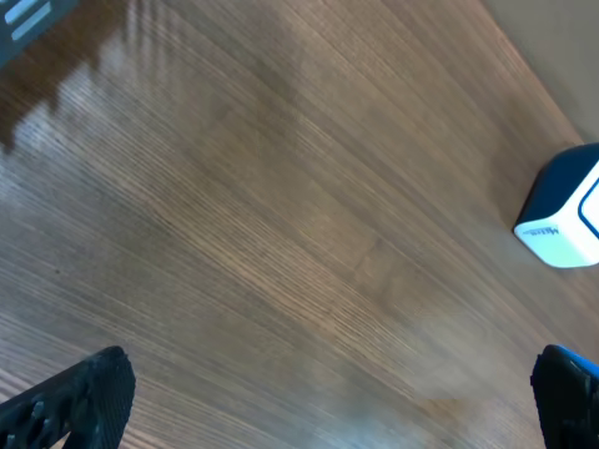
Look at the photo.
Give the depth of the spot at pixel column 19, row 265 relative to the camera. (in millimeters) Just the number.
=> 261
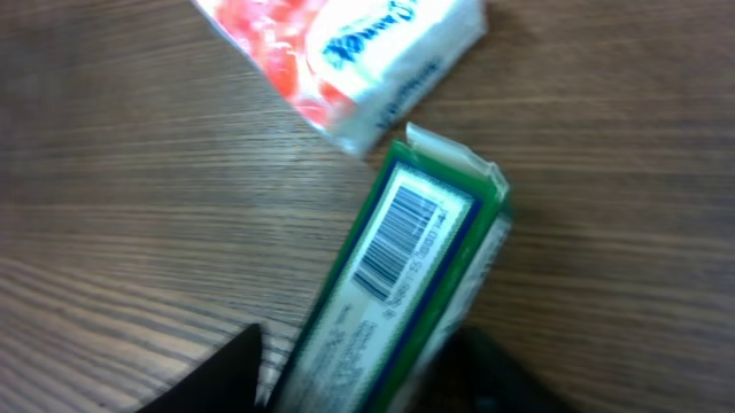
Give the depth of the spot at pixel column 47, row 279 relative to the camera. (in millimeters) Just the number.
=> 168
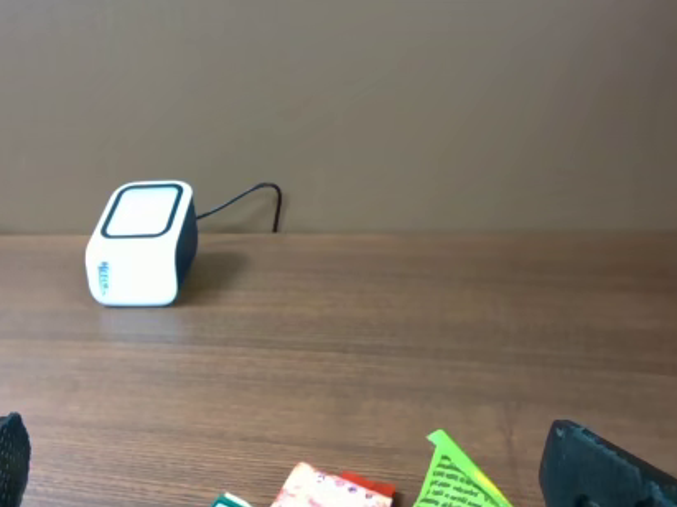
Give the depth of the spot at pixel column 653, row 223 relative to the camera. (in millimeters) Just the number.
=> 610
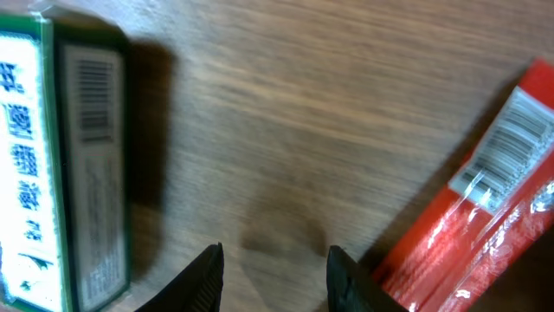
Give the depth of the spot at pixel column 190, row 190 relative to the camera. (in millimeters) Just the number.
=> 102
